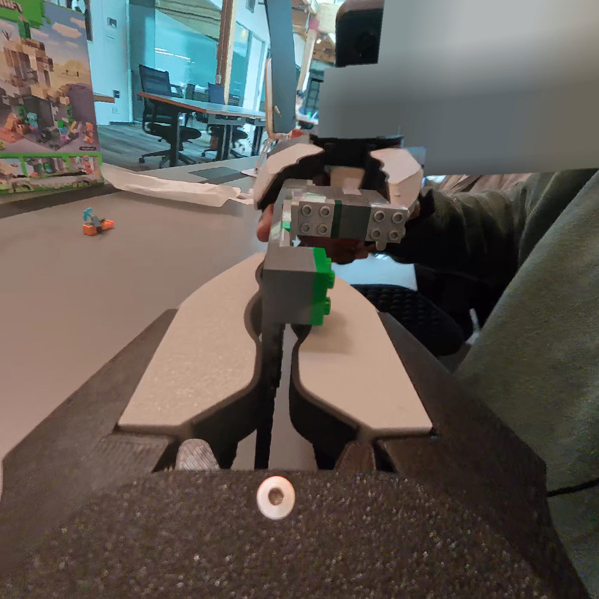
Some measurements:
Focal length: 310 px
Looking at this photo, what's the depth of the point at (571, 206)?
=> Estimated at 21.3 cm.
Work out how far the point at (218, 157) is from the camera's viewpoint.
=> Approximately 405.0 cm.
Give an estimate of the distance between the point at (545, 545) and the point at (264, 274).
=> 6.9 cm
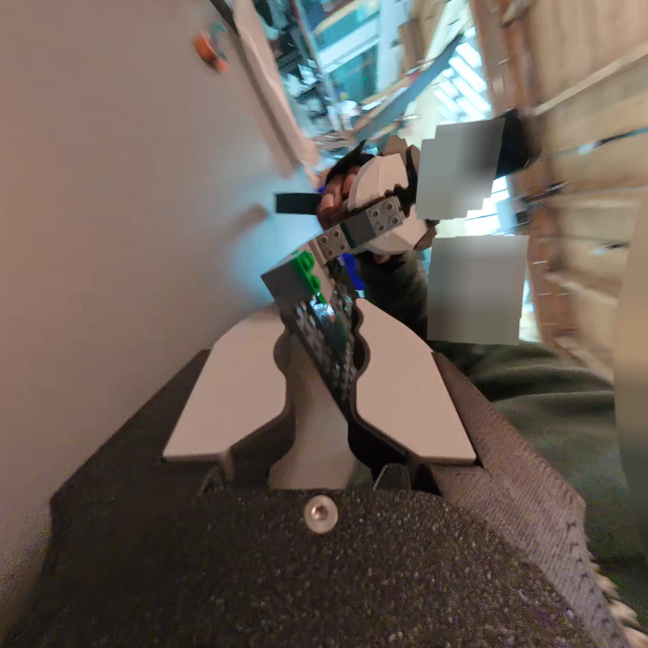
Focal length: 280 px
Looking at this photo, what's the depth of the point at (202, 624)?
=> Estimated at 3.8 cm.
Work out how far the point at (151, 83) is from the camera's viewpoint.
=> Approximately 19.1 cm.
Give an estimate of the distance between the point at (621, 62) and the point at (570, 178).
=> 168.3 cm
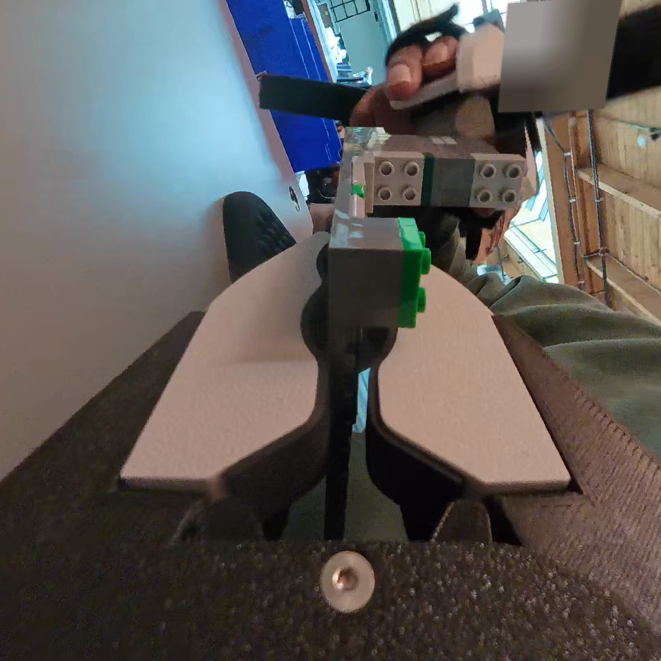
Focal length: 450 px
Looking at this photo, what's the depth of the point at (274, 66)?
=> Estimated at 60.9 cm.
Work out how far the point at (385, 468) is from the camera's viewpoint.
=> Approximately 7.6 cm.
Give an estimate of the distance between the point at (240, 349) and the point at (415, 367).
=> 3.3 cm
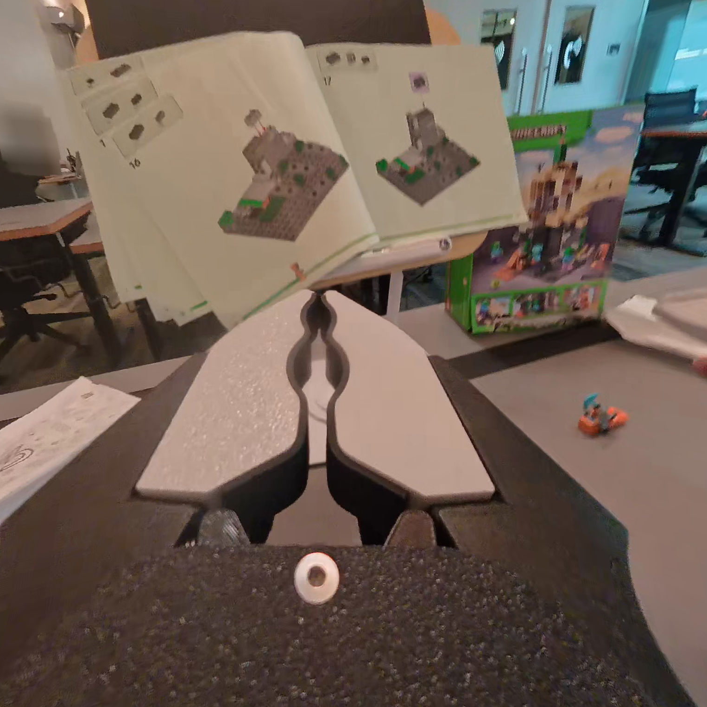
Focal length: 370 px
Looking at this photo, what's the depth of the point at (92, 576)?
=> Estimated at 5.2 cm.
Work out how far the point at (589, 358) is from the camera's viewpoint.
=> Approximately 48.4 cm.
Give an estimate of the distance between the point at (606, 273) and the point at (680, 203).
=> 302.3 cm
